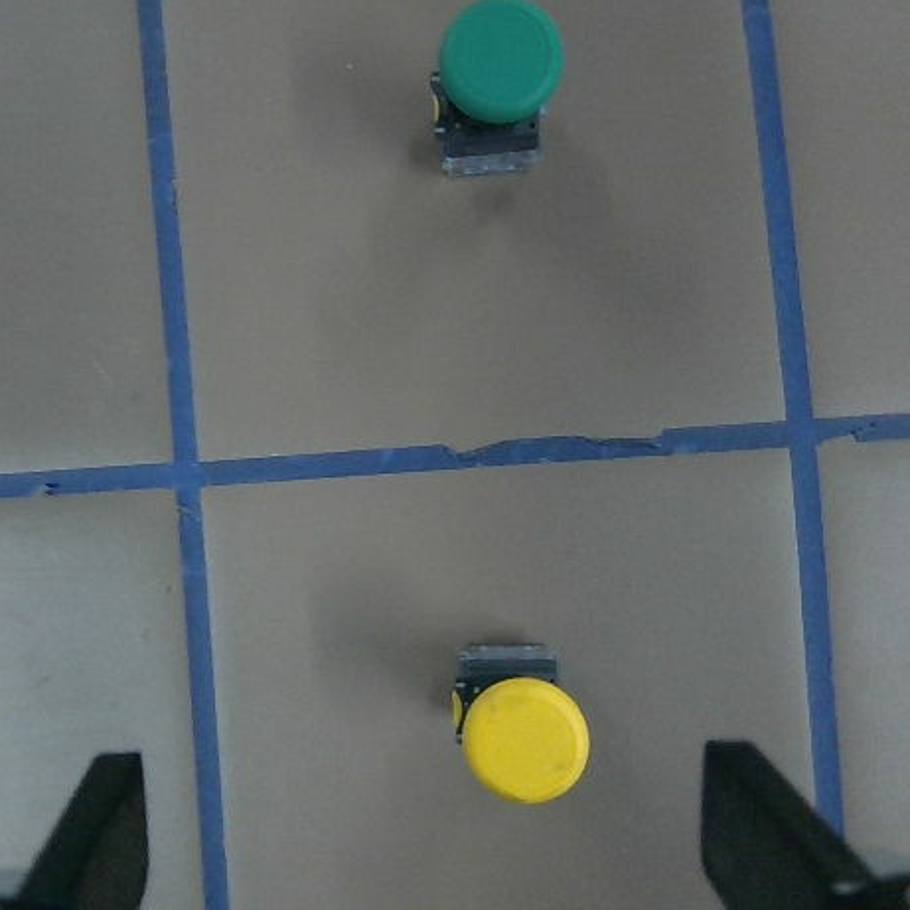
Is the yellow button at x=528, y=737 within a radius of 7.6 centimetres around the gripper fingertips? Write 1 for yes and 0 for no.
0
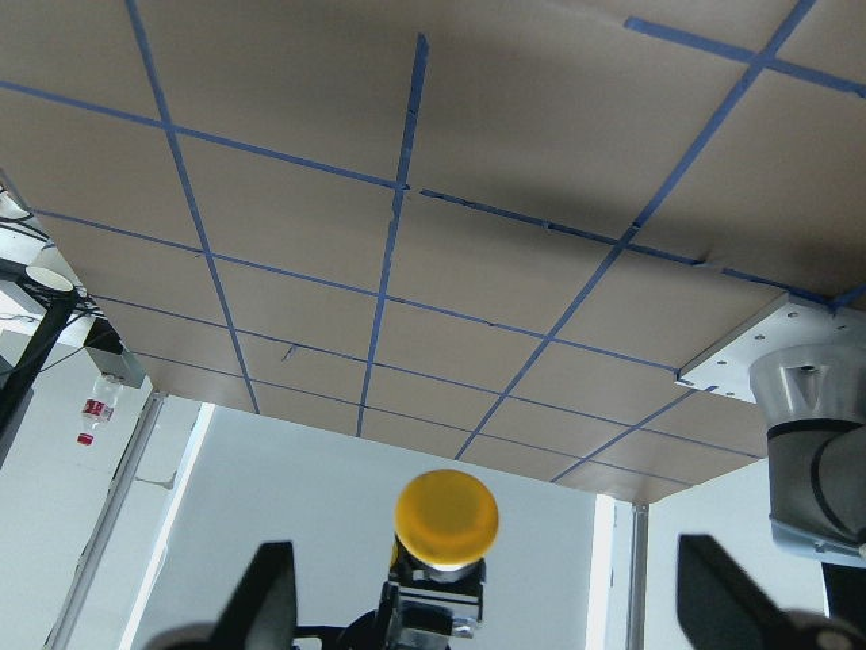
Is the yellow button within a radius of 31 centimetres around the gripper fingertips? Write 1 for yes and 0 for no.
1
